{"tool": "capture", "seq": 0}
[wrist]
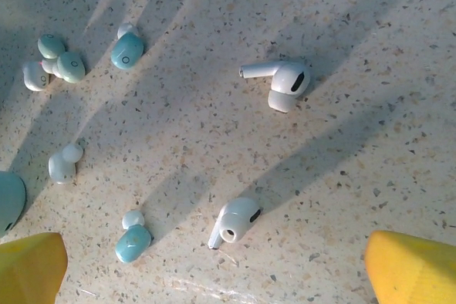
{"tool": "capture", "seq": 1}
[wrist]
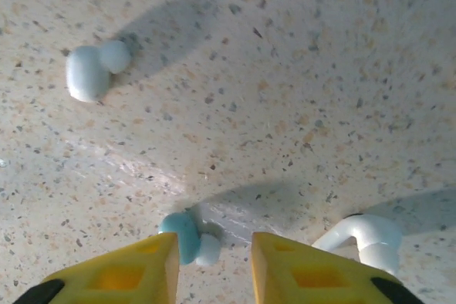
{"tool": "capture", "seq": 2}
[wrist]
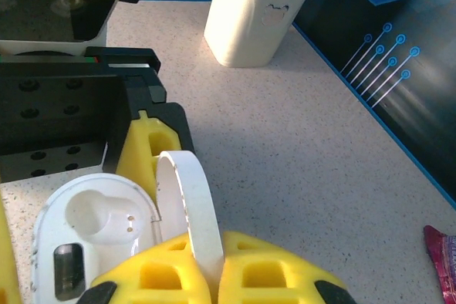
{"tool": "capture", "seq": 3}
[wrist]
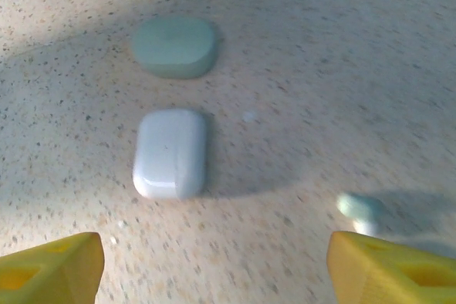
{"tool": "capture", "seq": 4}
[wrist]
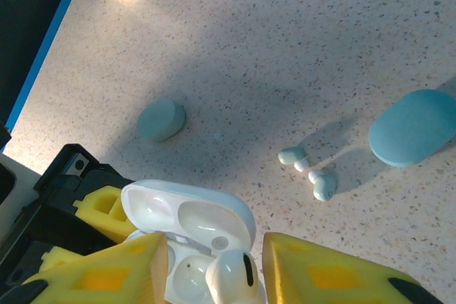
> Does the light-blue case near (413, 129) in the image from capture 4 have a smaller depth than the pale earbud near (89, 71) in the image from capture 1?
No.
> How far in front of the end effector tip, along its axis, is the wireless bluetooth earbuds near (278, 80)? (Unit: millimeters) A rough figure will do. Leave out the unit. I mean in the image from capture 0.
60
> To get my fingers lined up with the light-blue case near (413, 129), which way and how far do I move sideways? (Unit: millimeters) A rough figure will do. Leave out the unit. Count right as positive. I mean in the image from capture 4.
137
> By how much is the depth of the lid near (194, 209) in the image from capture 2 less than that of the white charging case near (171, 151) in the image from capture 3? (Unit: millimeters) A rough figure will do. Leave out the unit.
108
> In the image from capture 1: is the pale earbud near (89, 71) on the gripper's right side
No.
